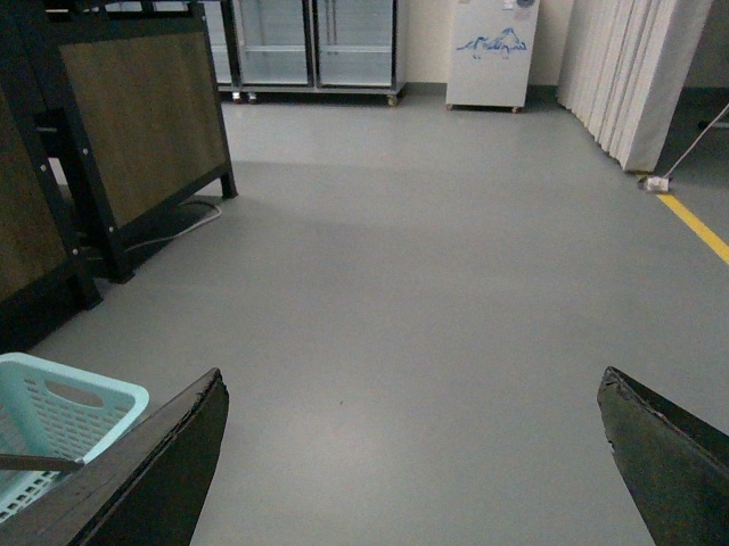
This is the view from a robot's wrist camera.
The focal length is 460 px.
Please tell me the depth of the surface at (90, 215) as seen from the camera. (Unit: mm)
1112 mm
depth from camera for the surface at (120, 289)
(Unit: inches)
48.6 in
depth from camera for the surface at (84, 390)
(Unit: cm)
64.7 cm
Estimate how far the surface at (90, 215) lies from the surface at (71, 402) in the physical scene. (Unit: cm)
61.7 cm
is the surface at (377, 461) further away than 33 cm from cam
Yes
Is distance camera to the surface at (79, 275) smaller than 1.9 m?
Yes
